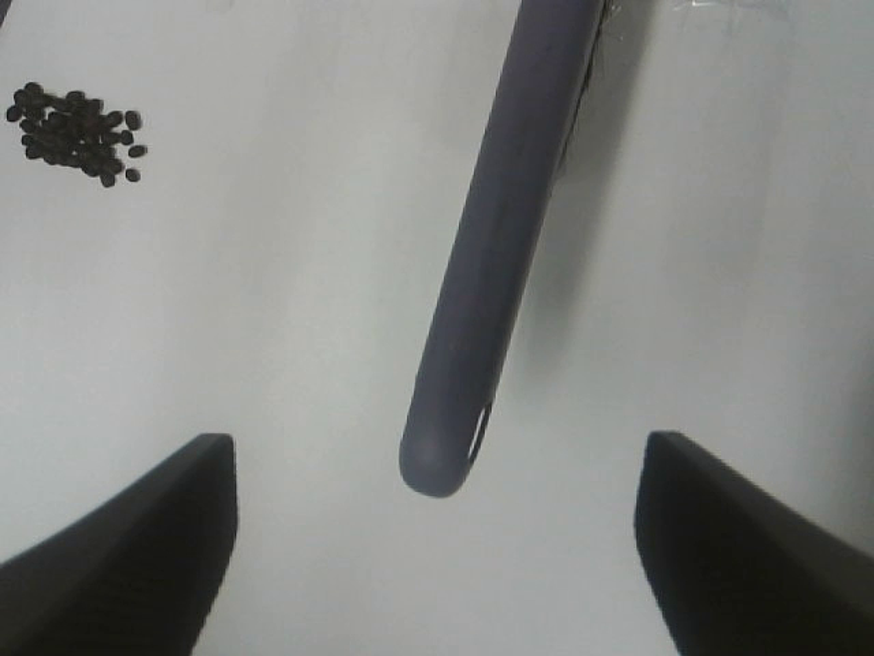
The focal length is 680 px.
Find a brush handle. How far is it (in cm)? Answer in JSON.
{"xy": [500, 261], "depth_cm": 22.4}
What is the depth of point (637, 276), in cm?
34.4
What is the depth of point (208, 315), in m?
0.37
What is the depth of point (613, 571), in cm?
35.0
